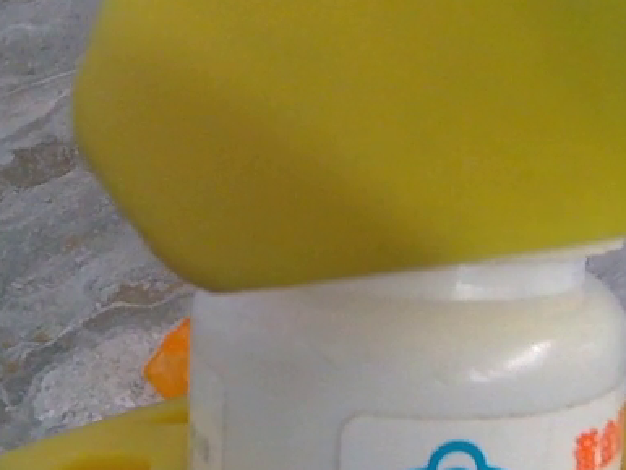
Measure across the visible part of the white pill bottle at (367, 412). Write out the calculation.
Physical size ≈ 4.1 cm
Opposite edges: (190, 412), (625, 412)
Apparent size = 625 - 190 = 435 px
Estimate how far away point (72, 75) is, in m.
0.368
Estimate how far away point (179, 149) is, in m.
0.036
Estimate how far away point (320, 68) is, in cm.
3.1
